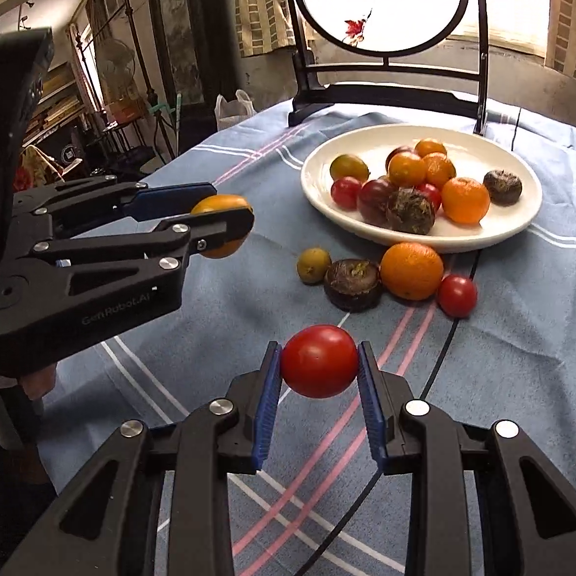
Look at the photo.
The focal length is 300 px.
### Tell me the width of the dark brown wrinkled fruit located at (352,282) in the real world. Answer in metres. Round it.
0.04 metres.

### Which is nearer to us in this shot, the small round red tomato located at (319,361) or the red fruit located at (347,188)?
The small round red tomato.

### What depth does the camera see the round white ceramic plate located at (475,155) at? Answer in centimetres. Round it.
33 centimetres.

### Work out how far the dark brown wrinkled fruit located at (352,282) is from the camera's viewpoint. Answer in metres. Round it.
0.21 metres.

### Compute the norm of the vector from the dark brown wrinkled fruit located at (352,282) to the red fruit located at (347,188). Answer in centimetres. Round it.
11 centimetres.

